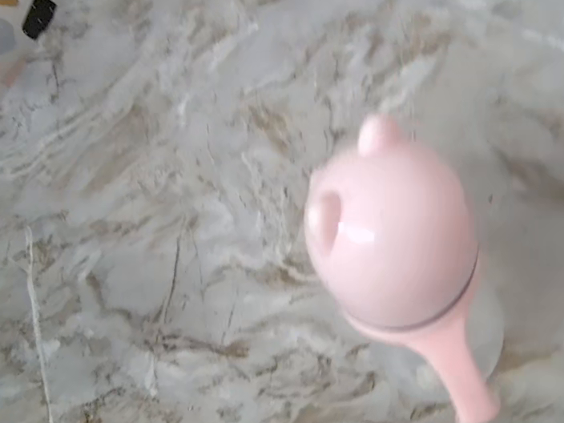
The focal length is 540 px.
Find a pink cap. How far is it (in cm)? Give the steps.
Location: (388, 214)
Opposite edges: (323, 166), (458, 298)
Apparent size = √((458 − 323)² + (298 − 166)²) = 189 px
Physical size ≈ 7.1 cm
Distance from the camera = focal length × physical size ÷ apparent size = 540 × 7.1 ÷ 189 = 20.3 cm
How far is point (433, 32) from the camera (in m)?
0.452
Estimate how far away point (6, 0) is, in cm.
66.0
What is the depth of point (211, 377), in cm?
39.4
